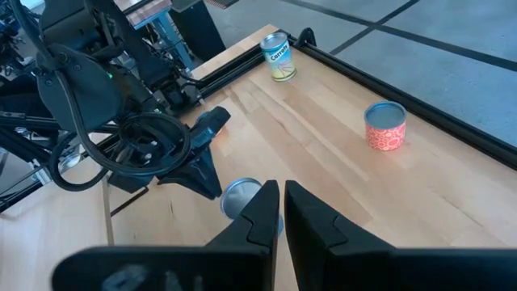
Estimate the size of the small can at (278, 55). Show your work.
Real span: about 11.6 cm
Opposite edges: (271, 34), (286, 79)
Span in pixels = sqrt((286 - 271)^2 + (79 - 34)^2) = 47 px
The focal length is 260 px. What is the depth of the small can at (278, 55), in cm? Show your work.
Depth = focal length * real span / span in pixels = 260 * 11.6 / 47 = 64.2 cm
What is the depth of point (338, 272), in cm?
5.2
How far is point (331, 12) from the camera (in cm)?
263.4
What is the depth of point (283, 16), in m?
2.955
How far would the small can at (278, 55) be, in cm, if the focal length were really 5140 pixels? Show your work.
Depth = focal length * real span / span in pixels = 5140 * 11.6 / 47 = 1268.6 cm
